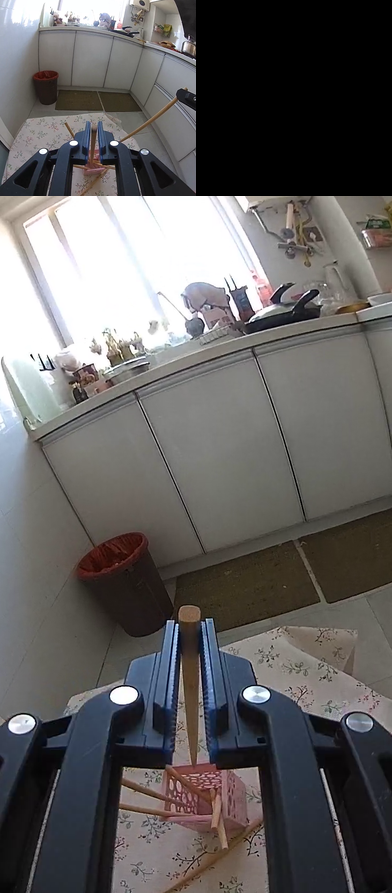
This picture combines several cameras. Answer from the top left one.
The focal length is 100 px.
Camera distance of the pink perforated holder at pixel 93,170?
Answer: 22.7 cm
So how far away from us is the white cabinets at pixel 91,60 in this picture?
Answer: 102.9 cm
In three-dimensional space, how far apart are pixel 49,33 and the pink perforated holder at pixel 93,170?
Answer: 113.5 cm
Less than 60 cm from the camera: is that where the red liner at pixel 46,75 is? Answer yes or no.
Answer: no
